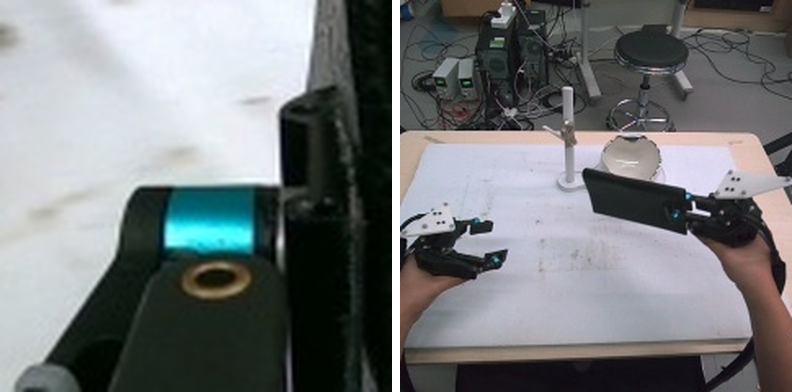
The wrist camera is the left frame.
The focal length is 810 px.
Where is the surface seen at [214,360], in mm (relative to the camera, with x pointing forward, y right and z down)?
(66, 2, 13)

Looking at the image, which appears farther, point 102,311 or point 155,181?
point 155,181

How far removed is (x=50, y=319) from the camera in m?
0.33

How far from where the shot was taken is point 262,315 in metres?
0.07

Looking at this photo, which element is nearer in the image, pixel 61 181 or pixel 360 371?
pixel 360 371

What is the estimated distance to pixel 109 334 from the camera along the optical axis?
0.08 metres

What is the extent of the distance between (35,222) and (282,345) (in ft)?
1.02

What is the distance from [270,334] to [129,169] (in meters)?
0.32

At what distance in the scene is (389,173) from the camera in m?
0.08

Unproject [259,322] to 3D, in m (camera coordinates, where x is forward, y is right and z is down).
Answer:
(0.070, 0.006, 0.011)

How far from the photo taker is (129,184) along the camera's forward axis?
1.245 ft

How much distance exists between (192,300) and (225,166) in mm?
309

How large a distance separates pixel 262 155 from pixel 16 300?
12.7 centimetres

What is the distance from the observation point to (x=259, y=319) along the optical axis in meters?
0.07

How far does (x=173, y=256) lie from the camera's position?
0.09 metres

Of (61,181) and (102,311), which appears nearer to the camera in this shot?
(102,311)

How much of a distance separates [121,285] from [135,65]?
0.37 meters

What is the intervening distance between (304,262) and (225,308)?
0.01 metres

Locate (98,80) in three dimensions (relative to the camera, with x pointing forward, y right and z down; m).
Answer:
(0.438, -0.048, -0.060)

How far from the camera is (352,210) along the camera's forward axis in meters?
0.08

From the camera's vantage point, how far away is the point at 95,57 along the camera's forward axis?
0.45m
